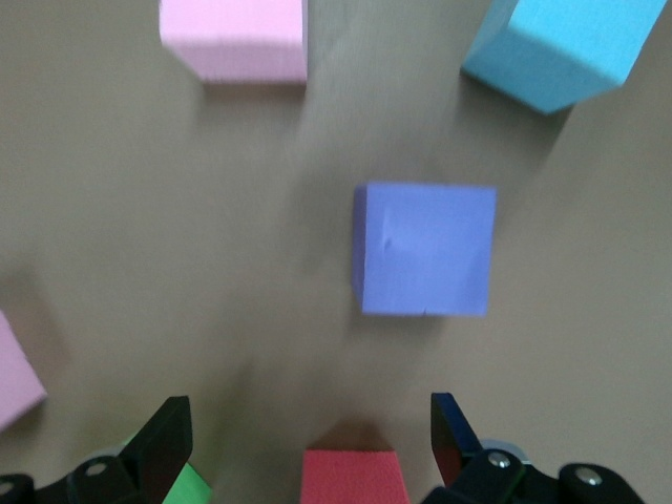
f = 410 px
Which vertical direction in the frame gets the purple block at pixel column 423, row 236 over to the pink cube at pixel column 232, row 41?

up

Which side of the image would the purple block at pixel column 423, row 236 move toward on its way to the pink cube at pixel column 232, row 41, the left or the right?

left

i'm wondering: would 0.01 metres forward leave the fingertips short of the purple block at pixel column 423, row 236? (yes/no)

yes

